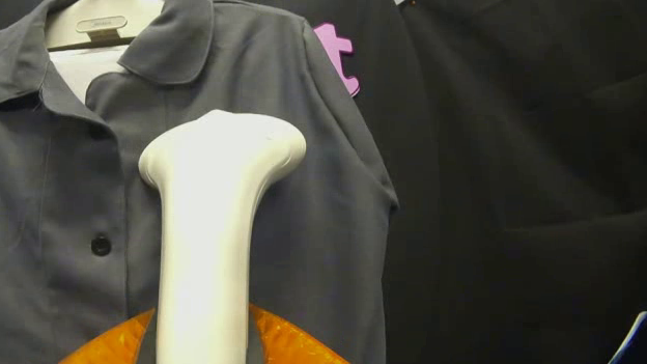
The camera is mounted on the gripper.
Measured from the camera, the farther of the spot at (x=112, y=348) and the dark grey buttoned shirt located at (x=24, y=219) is the dark grey buttoned shirt located at (x=24, y=219).
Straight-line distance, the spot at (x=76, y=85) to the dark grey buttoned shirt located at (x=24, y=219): 13.2 cm.
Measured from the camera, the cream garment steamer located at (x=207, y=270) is 11.4 cm away.
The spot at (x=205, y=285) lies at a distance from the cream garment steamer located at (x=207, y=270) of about 0.7 cm.
